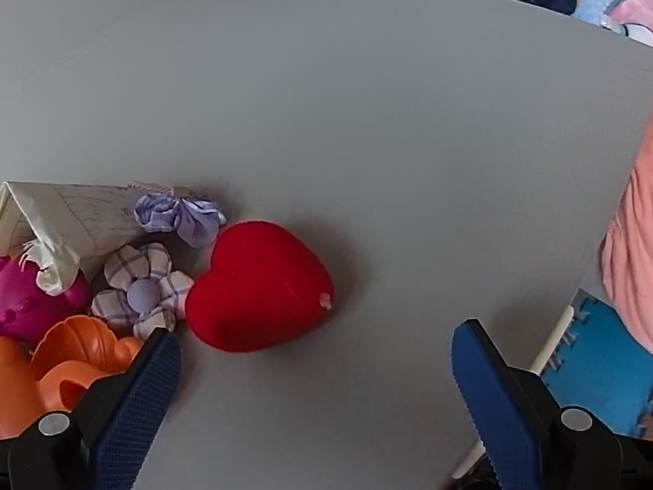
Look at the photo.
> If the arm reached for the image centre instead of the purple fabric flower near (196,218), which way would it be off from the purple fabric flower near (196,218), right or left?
Right
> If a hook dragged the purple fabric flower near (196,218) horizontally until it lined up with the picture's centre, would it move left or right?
Right
